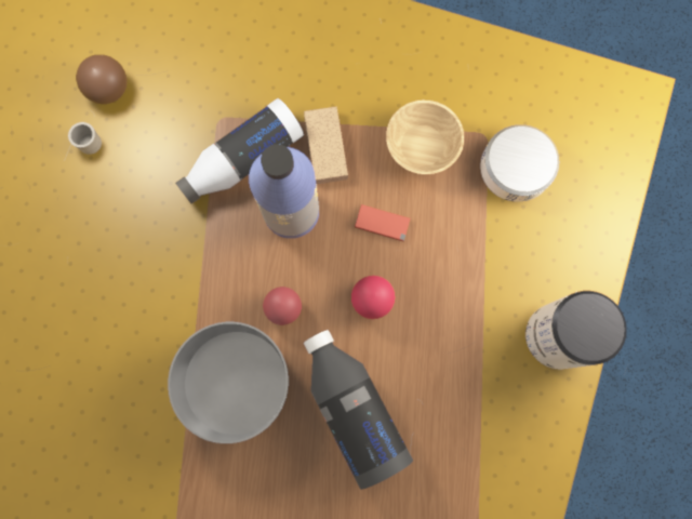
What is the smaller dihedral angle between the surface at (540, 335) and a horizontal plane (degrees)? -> 90
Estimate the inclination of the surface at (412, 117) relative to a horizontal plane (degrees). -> 60
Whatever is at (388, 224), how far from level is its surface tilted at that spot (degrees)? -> 0
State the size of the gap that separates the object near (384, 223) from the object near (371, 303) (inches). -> 2
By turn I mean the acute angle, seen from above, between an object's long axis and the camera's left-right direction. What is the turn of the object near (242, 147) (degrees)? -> 37
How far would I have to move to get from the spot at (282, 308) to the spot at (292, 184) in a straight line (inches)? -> 6
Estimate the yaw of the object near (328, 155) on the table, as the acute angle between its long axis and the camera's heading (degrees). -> 10
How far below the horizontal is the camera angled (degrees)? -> 79
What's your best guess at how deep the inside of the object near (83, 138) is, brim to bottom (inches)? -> 1
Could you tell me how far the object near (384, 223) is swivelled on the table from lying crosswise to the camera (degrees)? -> 16
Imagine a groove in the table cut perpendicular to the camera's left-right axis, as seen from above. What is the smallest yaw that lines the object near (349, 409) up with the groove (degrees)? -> 29
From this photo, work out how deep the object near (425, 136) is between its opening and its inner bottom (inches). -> 1
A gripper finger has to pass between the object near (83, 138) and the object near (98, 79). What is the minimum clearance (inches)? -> 1
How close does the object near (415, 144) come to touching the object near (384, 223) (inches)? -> 2
